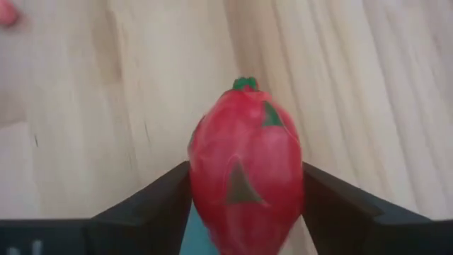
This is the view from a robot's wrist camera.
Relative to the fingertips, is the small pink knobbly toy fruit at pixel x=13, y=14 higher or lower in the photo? The small pink knobbly toy fruit at pixel x=13, y=14 is higher in the photo.
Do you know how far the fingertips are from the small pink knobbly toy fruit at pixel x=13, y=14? The gap between the jaw tips and the small pink knobbly toy fruit at pixel x=13, y=14 is about 26.1 cm.
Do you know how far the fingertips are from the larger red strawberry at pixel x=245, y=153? The gap between the jaw tips and the larger red strawberry at pixel x=245, y=153 is about 3.1 cm.
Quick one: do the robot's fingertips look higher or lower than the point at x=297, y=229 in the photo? The robot's fingertips are higher in the photo.
